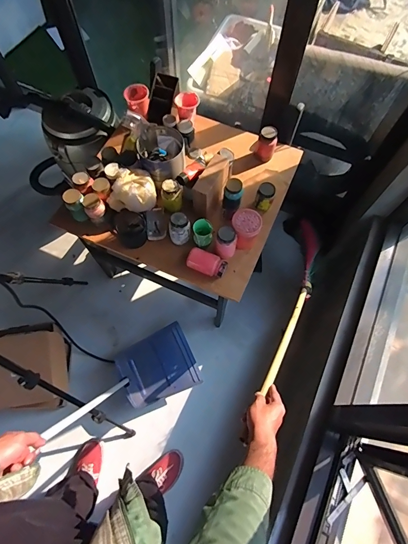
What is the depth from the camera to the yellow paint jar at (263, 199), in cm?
108.7
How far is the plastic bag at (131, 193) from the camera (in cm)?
106.9
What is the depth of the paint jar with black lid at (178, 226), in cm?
102.8
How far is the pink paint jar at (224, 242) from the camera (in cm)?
99.8
